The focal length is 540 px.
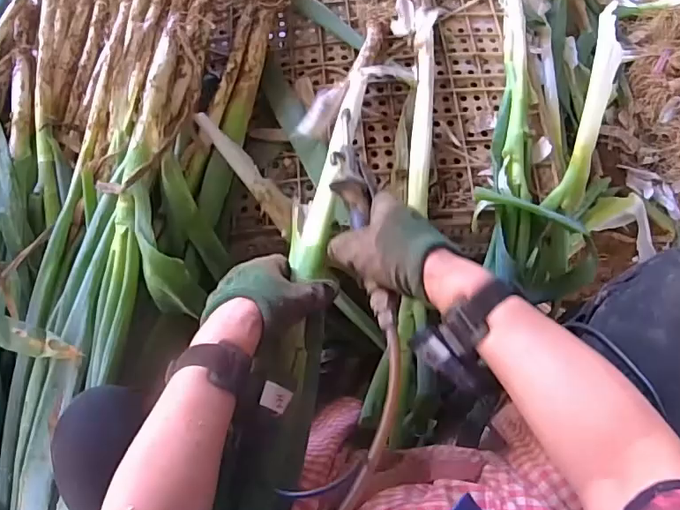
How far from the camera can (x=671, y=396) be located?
0.367m

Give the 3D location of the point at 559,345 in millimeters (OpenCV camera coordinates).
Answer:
(157, 59, 362)

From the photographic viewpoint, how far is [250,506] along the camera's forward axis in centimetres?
41.0

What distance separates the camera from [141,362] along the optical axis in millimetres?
574

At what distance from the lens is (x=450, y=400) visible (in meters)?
0.710

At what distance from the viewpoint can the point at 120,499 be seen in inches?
11.47

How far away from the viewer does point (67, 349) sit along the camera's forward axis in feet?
1.772

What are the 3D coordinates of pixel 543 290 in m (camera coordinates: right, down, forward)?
(0.277, 0.039, 0.706)

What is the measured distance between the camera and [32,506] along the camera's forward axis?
524 mm

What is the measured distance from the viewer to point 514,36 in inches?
27.81

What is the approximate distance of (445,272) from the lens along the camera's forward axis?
16.66 inches
